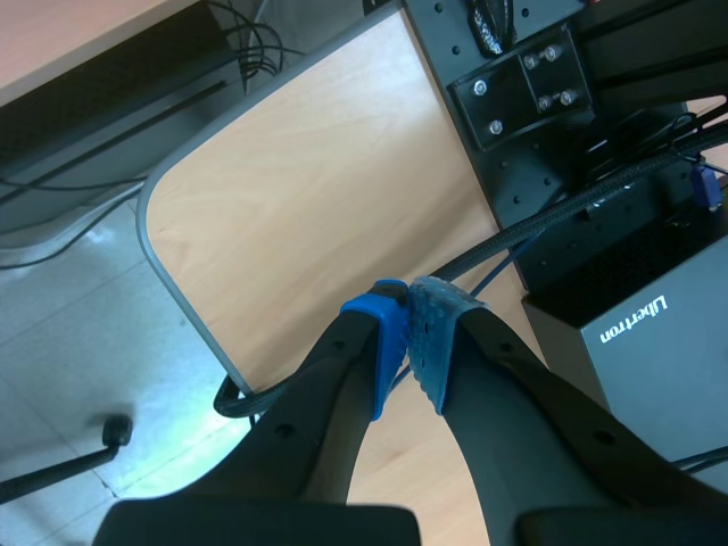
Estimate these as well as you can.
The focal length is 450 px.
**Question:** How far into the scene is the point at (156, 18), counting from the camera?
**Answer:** 30.0 cm or so.

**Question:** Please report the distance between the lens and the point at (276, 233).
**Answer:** Looks like 32.1 cm.

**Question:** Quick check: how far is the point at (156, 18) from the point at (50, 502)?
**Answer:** I'd say 119.0 cm.

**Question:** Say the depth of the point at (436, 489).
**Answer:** Approximately 40.8 cm.

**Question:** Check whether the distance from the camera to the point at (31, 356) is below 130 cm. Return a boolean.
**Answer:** true

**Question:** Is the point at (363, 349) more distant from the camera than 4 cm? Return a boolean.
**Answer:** true

